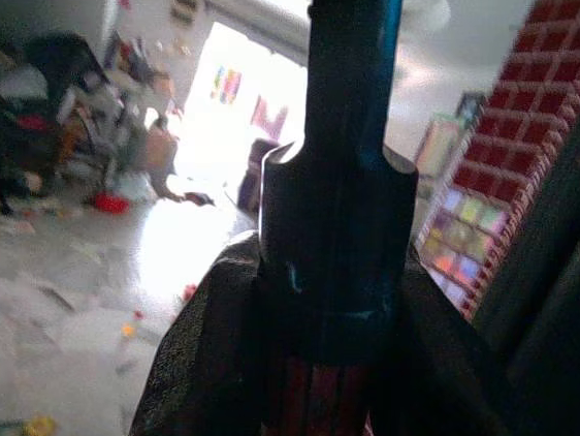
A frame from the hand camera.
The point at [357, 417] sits 7 cm from the camera.
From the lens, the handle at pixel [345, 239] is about 6 cm away.
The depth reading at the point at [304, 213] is 6 cm.
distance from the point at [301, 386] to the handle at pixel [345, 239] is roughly 3 cm
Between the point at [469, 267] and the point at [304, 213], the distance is 77 cm.
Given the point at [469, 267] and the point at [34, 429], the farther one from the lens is the point at [34, 429].
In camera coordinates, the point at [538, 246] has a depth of 73 cm.
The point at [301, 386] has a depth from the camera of 7 cm.
